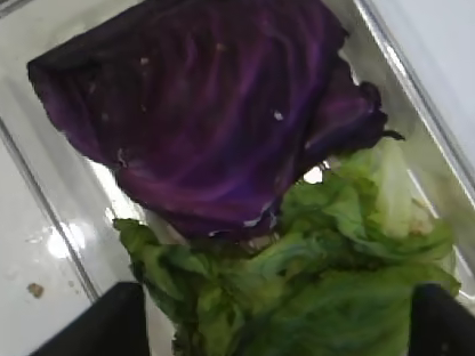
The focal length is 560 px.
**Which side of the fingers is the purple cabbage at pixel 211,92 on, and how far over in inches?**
Left: 0.9 inches.

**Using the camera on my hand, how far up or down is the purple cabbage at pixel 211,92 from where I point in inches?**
Up: 1.1 inches.

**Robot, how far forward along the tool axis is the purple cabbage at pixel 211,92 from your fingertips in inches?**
3.7 inches.

